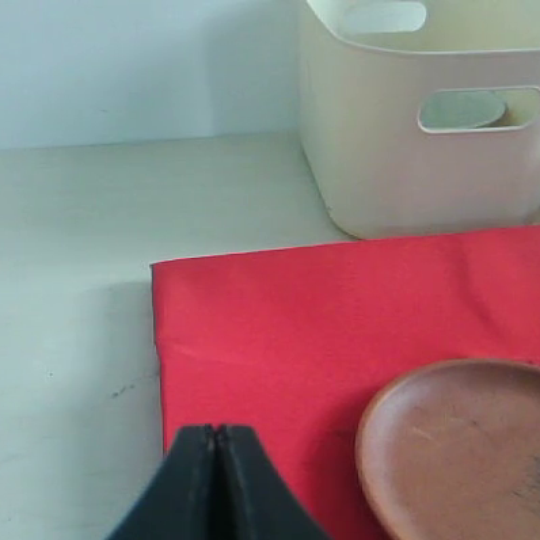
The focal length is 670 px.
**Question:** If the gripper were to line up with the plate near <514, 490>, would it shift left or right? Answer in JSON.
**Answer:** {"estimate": "right"}

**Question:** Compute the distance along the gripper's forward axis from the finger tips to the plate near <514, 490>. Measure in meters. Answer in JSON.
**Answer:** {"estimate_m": 0.144}

